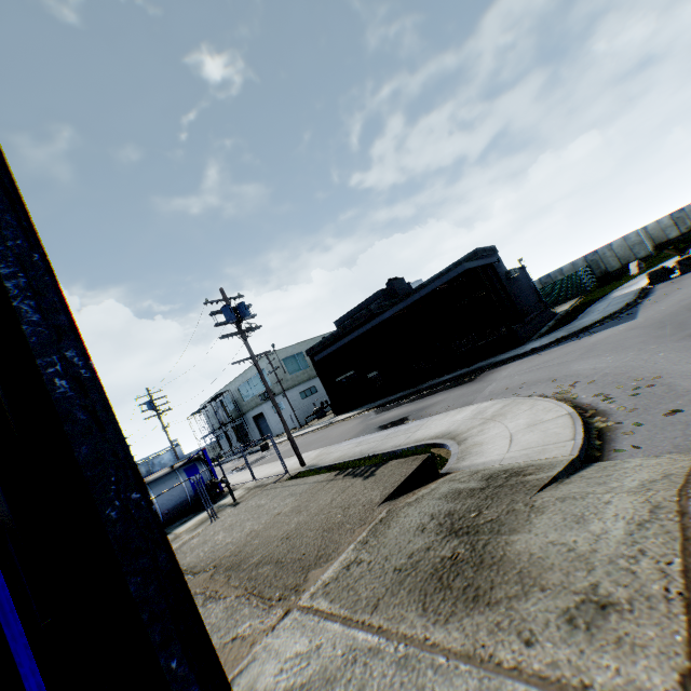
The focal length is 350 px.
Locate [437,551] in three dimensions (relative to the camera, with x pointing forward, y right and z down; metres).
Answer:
(4.37, 1.17, 2.60)

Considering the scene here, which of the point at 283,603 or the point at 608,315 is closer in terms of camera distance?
the point at 283,603

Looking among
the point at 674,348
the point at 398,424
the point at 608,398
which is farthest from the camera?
the point at 398,424

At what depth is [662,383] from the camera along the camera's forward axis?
7.53 metres

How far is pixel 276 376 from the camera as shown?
40.0 metres

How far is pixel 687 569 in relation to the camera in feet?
8.69

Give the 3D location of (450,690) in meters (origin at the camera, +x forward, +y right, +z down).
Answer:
(2.62, 0.80, 2.62)

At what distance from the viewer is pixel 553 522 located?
3871mm

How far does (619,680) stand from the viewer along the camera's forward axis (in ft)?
7.15

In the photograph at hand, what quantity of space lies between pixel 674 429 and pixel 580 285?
1307 inches

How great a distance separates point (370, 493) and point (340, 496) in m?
1.13

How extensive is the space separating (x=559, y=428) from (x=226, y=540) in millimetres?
8725

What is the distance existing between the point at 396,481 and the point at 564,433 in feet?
11.6

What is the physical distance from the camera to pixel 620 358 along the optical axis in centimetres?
1047

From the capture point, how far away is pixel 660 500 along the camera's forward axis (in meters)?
3.43

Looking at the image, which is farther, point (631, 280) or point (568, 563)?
point (631, 280)

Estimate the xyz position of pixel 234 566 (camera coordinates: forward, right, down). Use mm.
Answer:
(7180, -2300, 4588)

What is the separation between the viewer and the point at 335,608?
4.25 m

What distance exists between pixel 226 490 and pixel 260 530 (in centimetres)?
1464

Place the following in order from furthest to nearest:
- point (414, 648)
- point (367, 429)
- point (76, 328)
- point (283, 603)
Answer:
point (367, 429) > point (283, 603) > point (414, 648) > point (76, 328)

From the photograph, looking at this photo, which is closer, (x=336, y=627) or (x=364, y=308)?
(x=336, y=627)

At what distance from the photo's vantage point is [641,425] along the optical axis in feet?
20.7

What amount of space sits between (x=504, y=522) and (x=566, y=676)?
2.00 meters
